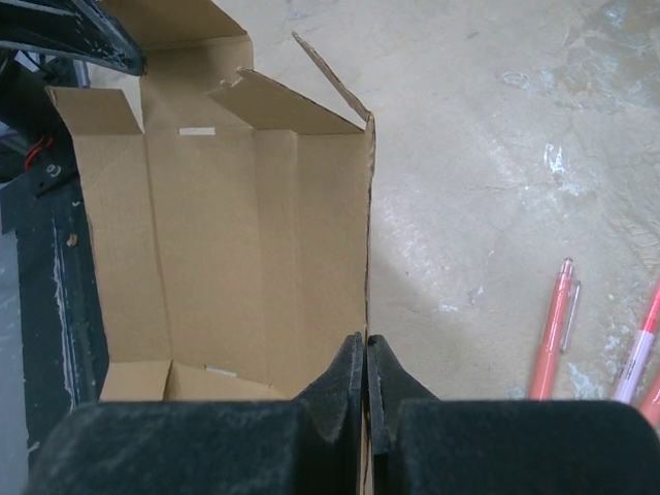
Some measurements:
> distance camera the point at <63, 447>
3.5 cm
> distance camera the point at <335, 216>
23.4 cm
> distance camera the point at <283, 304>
29.3 cm
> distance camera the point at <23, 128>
51.4 cm
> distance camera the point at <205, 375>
34.2 cm
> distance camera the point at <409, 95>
37.1 cm
